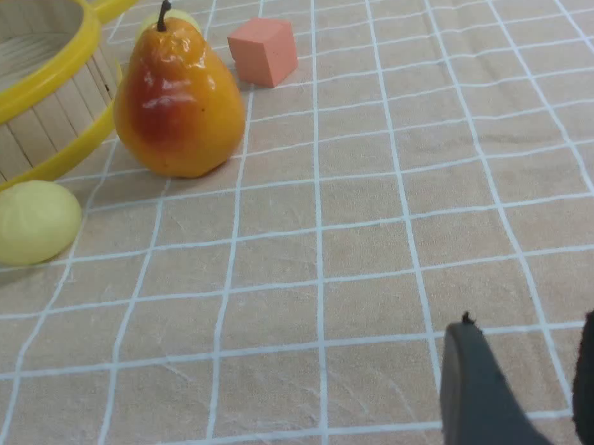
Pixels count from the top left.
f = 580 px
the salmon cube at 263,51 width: 4.7 cm
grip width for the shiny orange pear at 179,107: 7.4 cm
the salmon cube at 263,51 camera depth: 40.6 cm
